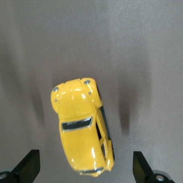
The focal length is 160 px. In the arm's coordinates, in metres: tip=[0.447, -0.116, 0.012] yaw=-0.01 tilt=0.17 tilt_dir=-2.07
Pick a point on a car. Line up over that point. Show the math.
Car: pixel (81, 130)
Spot straight below the gripper: (86, 159)
Offset right in the picture ≈ -0.001 m
Offset up in the picture ≈ 0.038 m
Picture right, in the arm's axes = (cos(yaw), sin(yaw)) = (cos(-0.01), sin(-0.01)) = (1.000, -0.010)
Picture up, in the arm's axes = (-sin(yaw), cos(yaw)) = (0.010, 1.000)
Move = offset right * picture right + offset up * picture up = -0.001 * (1.000, -0.010) + 0.038 * (0.010, 1.000) = (-0.001, 0.038) m
Target = tip + move = (0.447, -0.116) + (-0.001, 0.038) = (0.446, -0.078) m
Length of the move = sqrt((-0.001)^2 + 0.038^2) = 0.038 m
Lined up before the move (within 0.02 m)? 0.038 >= 0.02, so no
